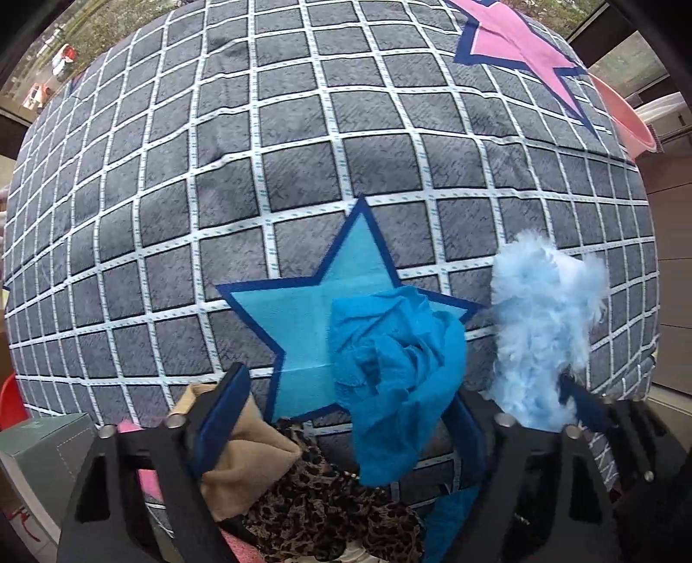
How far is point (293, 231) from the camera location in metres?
0.154

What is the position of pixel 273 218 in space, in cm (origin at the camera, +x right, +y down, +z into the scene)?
(-4.0, -4.6, 15.3)

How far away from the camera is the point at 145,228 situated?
0.153 metres

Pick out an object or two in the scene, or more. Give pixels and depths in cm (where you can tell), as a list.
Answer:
- crumpled teal cloth [395,372]
- leopard-print cloth [328,506]
- grey checked bedspread [302,173]: 15.1 cm
- beige cloth [242,473]
- grey-green box [47,446]

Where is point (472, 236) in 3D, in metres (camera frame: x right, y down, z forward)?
(0.087, -0.038, 0.155)

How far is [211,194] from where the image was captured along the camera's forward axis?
0.152 meters

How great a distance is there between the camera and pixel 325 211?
153 millimetres

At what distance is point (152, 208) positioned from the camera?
0.500 feet

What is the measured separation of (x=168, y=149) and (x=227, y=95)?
0.062 meters

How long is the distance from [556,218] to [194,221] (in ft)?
0.874

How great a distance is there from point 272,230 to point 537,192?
0.643ft

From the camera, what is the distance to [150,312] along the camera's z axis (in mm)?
156

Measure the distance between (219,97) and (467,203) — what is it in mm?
201

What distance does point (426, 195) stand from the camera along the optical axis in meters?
0.152

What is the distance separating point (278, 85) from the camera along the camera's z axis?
0.486ft
